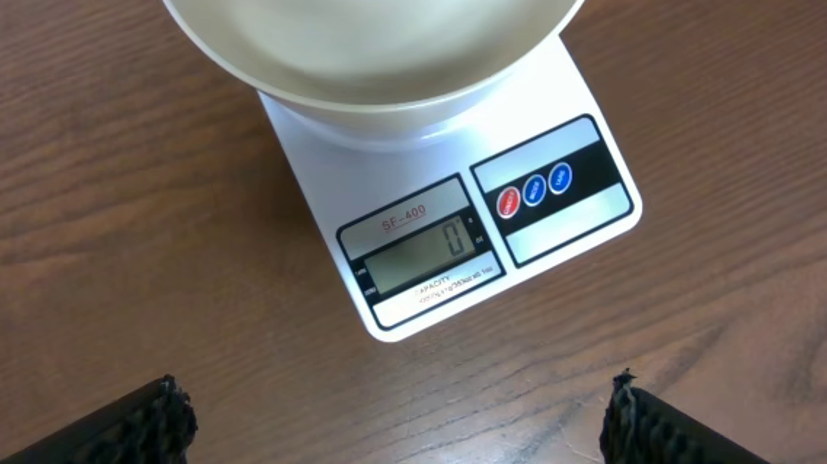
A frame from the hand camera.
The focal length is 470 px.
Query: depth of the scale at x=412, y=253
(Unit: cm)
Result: 23.1 centimetres
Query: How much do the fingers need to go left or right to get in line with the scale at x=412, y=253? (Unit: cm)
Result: right 0.6 centimetres
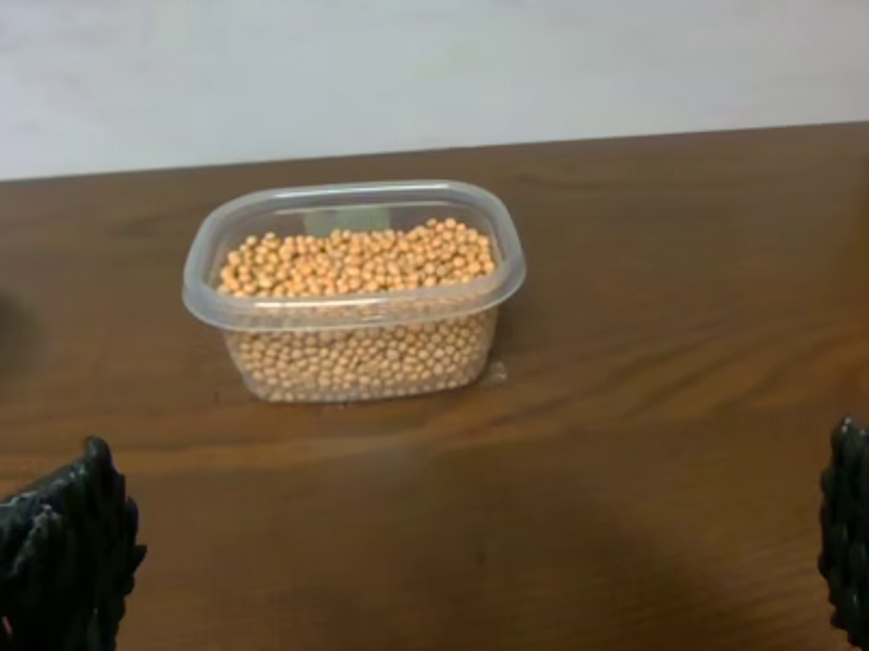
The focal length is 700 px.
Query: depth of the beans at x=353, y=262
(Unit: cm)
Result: 36.5 centimetres
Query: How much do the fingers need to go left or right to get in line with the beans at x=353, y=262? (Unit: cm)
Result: left 5.7 centimetres
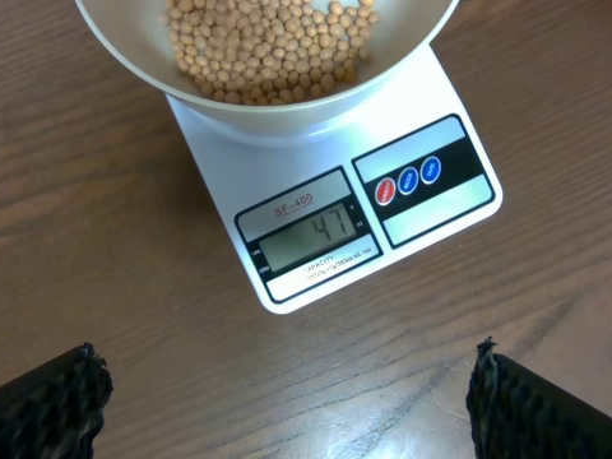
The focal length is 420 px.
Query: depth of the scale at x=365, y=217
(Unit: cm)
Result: 23.3 centimetres
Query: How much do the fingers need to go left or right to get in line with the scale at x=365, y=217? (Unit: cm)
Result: right 4.2 centimetres
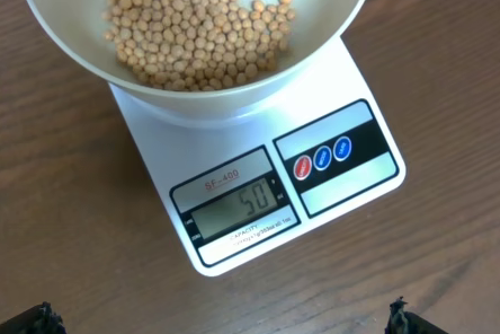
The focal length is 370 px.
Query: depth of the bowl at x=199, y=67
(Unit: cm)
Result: 21.6 centimetres
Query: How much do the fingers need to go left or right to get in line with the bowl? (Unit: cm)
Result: left 1.5 centimetres
